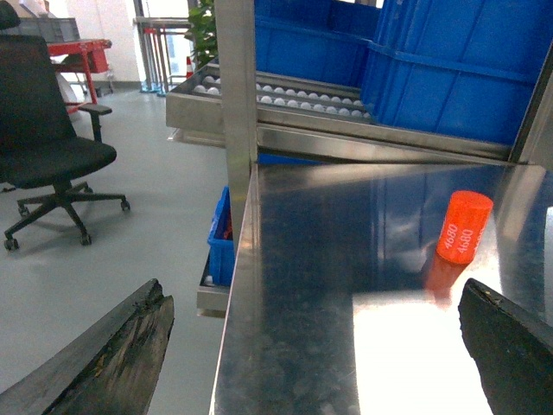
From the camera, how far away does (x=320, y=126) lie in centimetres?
75.6

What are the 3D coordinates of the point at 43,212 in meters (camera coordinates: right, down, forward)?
(-1.309, -0.012, 1.896)

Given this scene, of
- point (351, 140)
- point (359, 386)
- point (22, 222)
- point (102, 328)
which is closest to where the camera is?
point (102, 328)

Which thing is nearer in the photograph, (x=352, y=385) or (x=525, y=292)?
(x=352, y=385)

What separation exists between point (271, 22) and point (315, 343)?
1.029m

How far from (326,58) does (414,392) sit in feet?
3.632

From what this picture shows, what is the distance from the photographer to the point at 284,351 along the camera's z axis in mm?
325

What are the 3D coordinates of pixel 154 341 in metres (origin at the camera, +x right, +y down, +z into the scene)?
(-0.034, 0.033, 0.091)

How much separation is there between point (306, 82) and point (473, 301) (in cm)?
114.3

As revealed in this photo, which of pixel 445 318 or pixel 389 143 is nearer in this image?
pixel 445 318

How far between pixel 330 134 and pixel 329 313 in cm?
47.5

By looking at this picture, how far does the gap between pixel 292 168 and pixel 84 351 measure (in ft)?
2.153

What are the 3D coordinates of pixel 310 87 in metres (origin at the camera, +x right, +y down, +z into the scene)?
(0.093, -0.417, 1.135)

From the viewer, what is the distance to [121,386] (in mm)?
76

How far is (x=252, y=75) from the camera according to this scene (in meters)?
0.643

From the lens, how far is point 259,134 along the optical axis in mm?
717

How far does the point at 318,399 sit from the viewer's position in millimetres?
284

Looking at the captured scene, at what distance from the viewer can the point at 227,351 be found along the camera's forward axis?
1.064 feet

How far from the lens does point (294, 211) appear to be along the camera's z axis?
56.2 cm

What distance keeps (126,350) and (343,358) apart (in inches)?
10.94

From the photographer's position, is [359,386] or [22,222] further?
[22,222]

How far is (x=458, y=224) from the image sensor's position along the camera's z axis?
16.47 inches

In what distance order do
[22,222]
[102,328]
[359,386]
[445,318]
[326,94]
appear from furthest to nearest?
[22,222], [326,94], [445,318], [359,386], [102,328]
